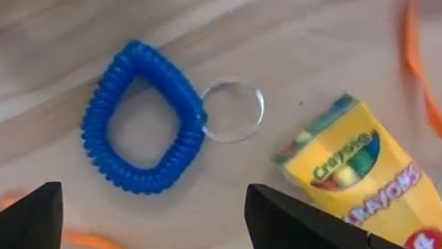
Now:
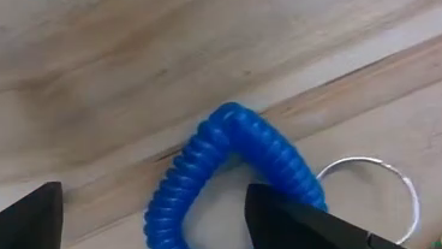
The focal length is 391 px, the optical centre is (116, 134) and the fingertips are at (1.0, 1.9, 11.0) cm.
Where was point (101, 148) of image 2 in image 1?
[49, 76]
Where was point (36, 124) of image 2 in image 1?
[2, 60]
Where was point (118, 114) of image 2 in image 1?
[60, 51]
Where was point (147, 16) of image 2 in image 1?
out of view
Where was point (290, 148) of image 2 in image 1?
[181, 77]
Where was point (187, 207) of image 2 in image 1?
[107, 124]
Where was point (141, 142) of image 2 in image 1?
[79, 70]
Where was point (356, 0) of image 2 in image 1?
out of view
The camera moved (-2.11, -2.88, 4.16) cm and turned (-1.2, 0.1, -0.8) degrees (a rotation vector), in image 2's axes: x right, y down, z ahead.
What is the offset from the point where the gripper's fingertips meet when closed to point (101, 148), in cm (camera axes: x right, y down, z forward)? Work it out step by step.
In image 1: (49, 76)
Lens distortion: small
Without the rotation = (49, 76) rotated by (1.2, -0.1, 0.8) degrees = (49, 67)
Shift in y = 67 - 148 = -81 px
Pixels from centre = 67 - 134 = -67 px
Depth = (focal length * move down - pixels from centre * move ahead) / shift = (391 * (-2.88) - (-67) * 4.16) / (-81) = (-1126.08 - (-278.72)) / (-81) = -847.36 / (-81) = 10.5 cm
Right of the camera = (x - centre x) * depth / focal length = (101 - 116) * 10.5 / 391 = -0.4 cm
Down from the camera = (y - centre y) * depth / focal length = (148 - 134) * 10.5 / 391 = 0.4 cm
From the fingertips = (right, down, depth) - fingertips = (-0.4, 0.4, 10.5) - (1.0, 1.9, 11.0) = (-1.4, -1.5, -0.5) cm
Between the fingers? maybe
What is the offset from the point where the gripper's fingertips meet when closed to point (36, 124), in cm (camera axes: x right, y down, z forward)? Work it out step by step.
In image 1: (2, 60)
Lens distortion: small
Without the rotation = (2, 60) rotated by (1.2, -0.1, 0.8) degrees = (2, 50)
Shift in y = 50 - 124 = -74 px
Pixels from centre = 50 - 134 = -84 px
Depth = (focal length * move down - pixels from centre * move ahead) / shift = (391 * (-2.88) - (-84) * 4.16) / (-74) = (-1126.08 - (-349.44)) / (-74) = -776.64 / (-74) = 10.5 cm
Right of the camera = (x - centre x) * depth / focal length = (36 - 116) * 10.5 / 391 = -2.1 cm
Down from the camera = (y - centre y) * depth / focal length = (124 - 134) * 10.5 / 391 = -0.3 cm
From the fingertips = (right, down, depth) - fingertips = (-2.1, -0.3, 10.5) - (1.0, 1.9, 11.0) = (-3.1, -2.2, -0.5) cm
Between the fingers? no
